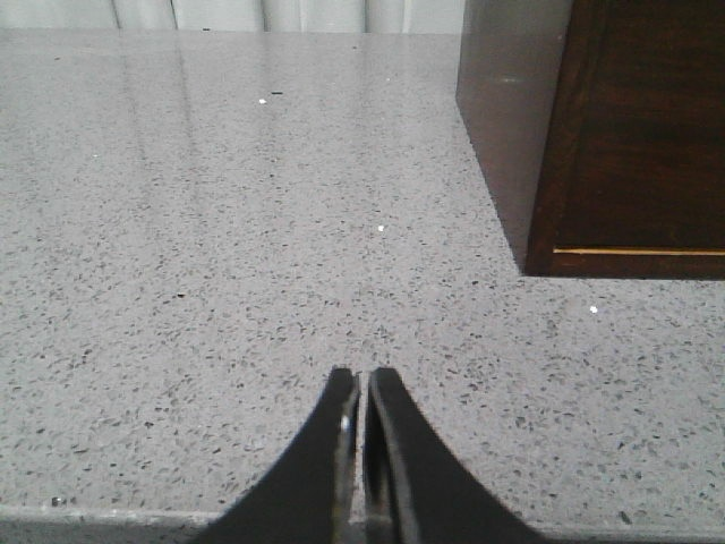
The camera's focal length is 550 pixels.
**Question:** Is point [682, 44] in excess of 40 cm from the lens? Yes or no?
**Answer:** no

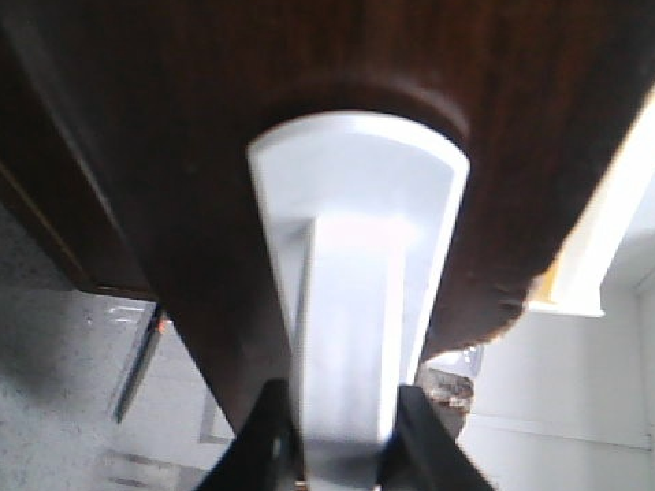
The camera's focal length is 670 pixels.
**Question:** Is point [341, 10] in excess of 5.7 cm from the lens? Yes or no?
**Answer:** yes

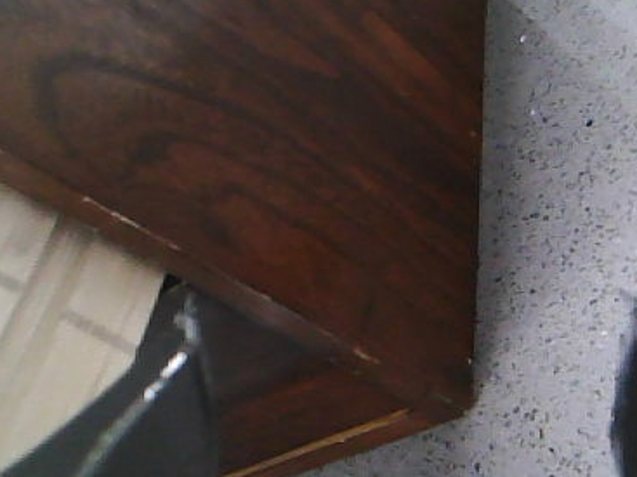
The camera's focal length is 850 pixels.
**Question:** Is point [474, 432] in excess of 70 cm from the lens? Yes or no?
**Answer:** no

